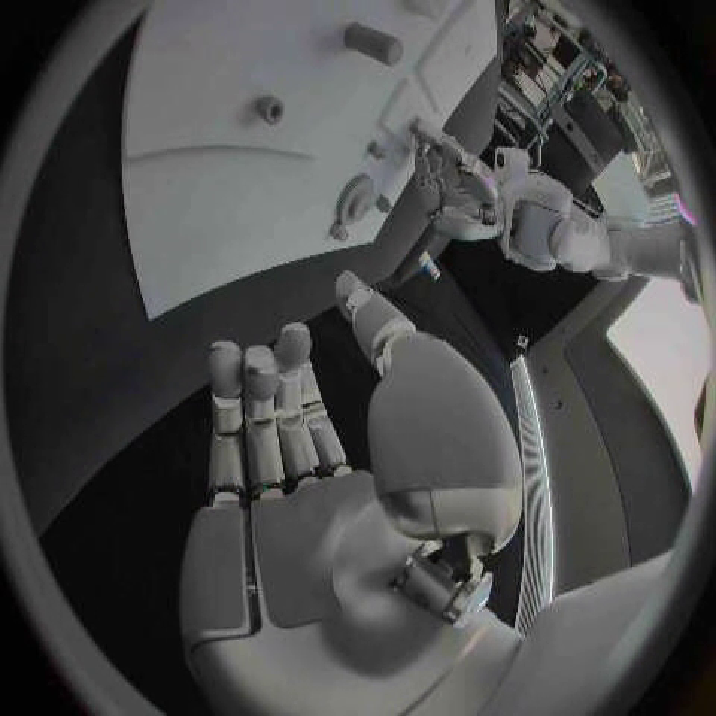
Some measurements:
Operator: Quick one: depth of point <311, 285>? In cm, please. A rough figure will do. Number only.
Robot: 34
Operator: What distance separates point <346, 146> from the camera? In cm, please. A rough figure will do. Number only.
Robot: 16
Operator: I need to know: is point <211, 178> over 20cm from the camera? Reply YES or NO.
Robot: NO
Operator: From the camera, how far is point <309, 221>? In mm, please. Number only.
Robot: 208
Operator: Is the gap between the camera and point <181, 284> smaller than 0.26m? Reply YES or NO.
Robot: YES
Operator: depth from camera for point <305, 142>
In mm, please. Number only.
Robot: 123
